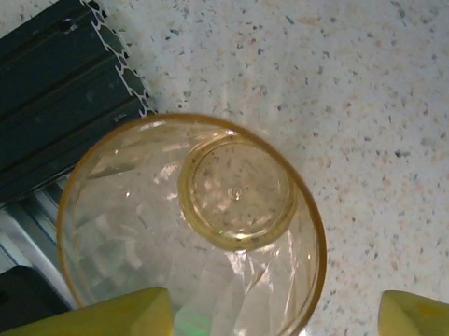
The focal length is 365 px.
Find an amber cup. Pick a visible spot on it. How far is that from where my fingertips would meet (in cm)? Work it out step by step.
Where the fingertips would meet: pixel (273, 309), depth ≈ 9.3 cm
Amber cup: pixel (190, 242), depth ≈ 17.6 cm
Ahead = object depth - fingertip depth = 17.6 - 9.3 = 8.3 cm
Right of the fingertips ≈ -3.9 cm
Down from the fingertips ≈ -0.2 cm
Straight-line distance = sqrt(ahead^2 + right^2 + down^2) = sqrt(8.3^2 + (-3.9)^2 + (-0.2)^2) = 9.2 cm
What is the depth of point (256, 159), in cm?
16.6
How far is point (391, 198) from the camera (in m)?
0.164
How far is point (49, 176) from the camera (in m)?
0.163
